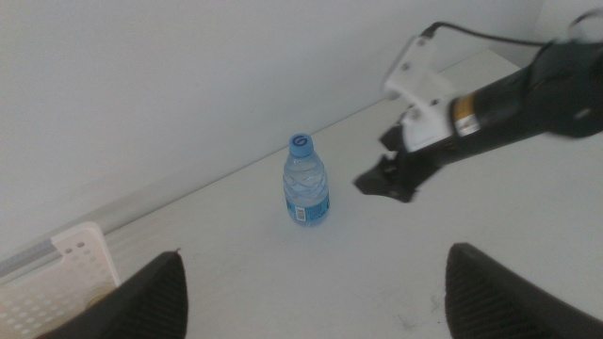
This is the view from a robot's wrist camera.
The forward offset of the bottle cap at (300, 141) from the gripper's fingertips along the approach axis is 16.8 in.
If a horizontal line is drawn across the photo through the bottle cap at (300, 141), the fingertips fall below it.
